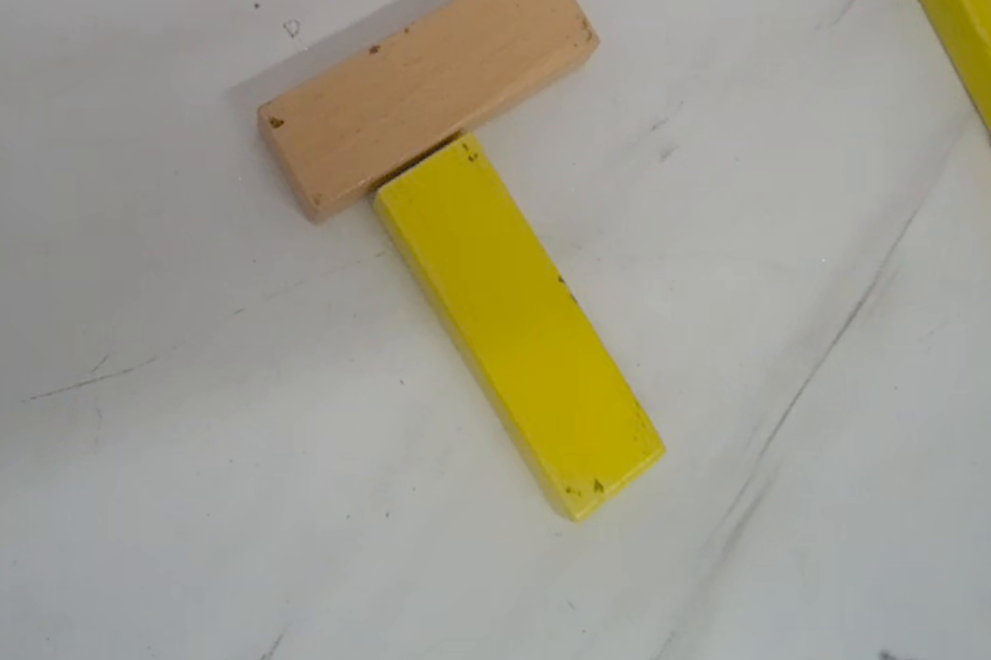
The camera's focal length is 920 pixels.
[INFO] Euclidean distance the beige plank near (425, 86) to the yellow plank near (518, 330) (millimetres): 62
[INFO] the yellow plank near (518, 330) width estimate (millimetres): 30
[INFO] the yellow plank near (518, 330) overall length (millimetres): 89
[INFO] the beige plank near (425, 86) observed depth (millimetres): 236
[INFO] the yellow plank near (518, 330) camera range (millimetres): 225
